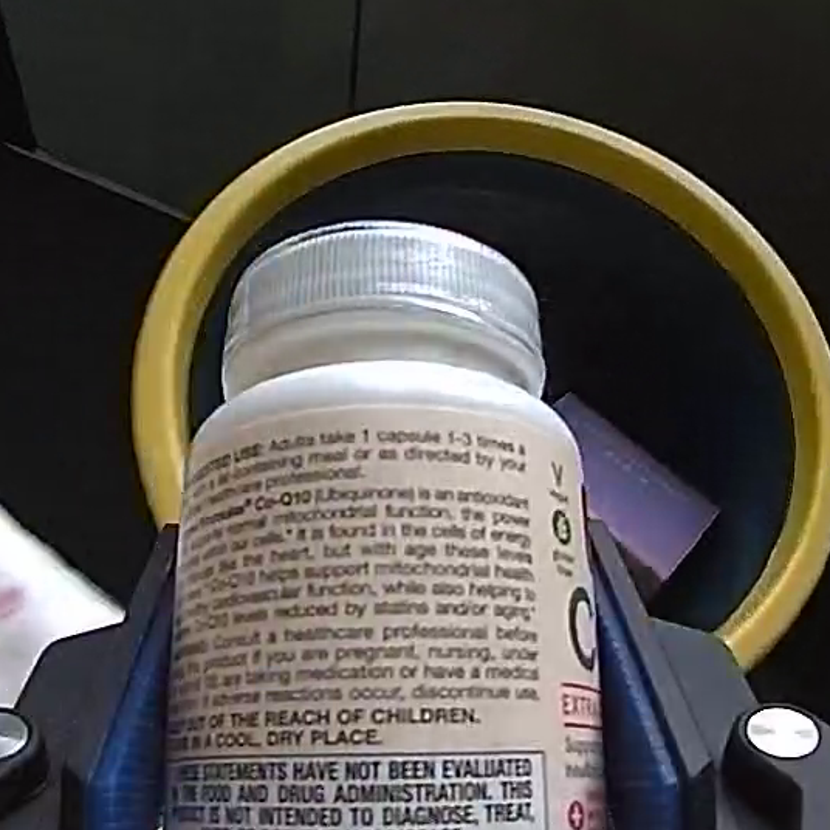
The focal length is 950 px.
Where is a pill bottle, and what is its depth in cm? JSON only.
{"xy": [383, 733], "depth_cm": 7.9}
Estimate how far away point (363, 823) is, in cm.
7.5
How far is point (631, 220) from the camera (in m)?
0.357
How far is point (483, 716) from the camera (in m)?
0.080
